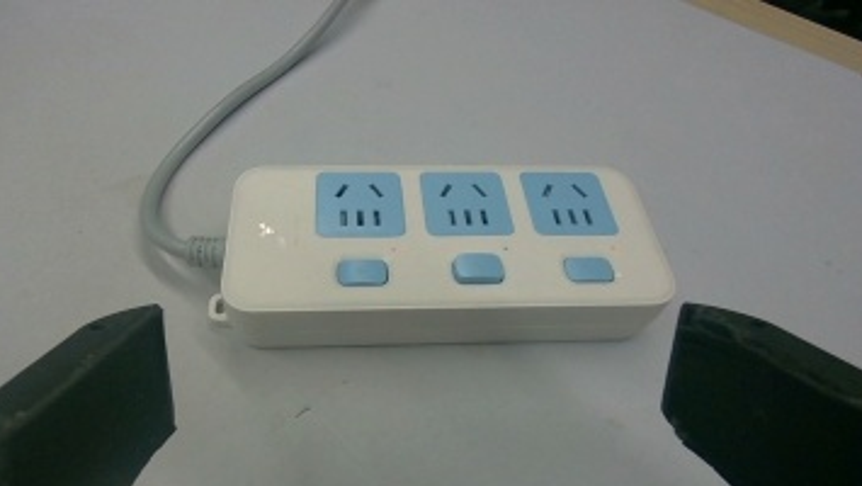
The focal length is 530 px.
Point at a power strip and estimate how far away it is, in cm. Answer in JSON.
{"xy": [384, 253], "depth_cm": 19.5}
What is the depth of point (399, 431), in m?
0.188
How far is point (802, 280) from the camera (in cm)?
23.2
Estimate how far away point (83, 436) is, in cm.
7.0
